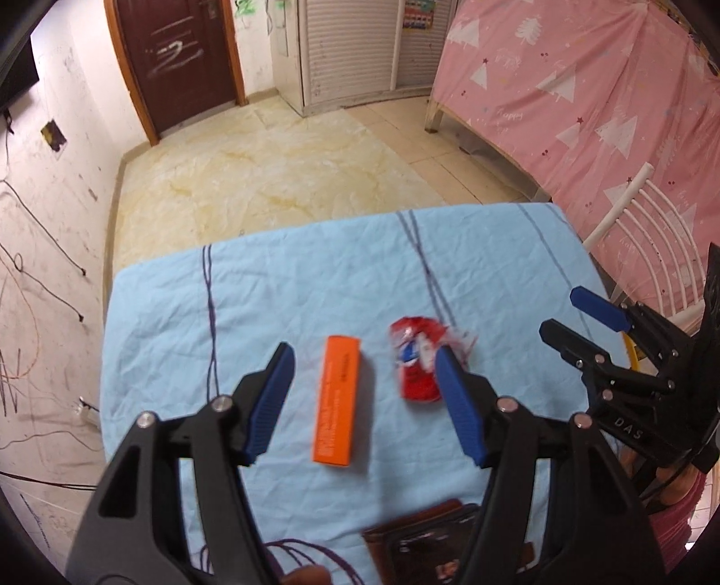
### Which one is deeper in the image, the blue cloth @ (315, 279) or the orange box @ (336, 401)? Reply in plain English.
The blue cloth is the more distant one.

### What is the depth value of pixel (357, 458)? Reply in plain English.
The camera is 17.3 centimeters from pixel (357, 458).

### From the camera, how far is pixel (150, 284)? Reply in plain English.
The camera is 22.4 centimeters from pixel (150, 284).

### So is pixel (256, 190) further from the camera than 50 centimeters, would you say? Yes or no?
Yes

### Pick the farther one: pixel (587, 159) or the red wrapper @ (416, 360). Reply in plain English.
Pixel (587, 159) is farther.

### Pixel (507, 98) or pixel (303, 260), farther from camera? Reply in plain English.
That's pixel (507, 98).

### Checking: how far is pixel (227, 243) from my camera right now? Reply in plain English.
It's roughly 25.1 centimeters from the lens.

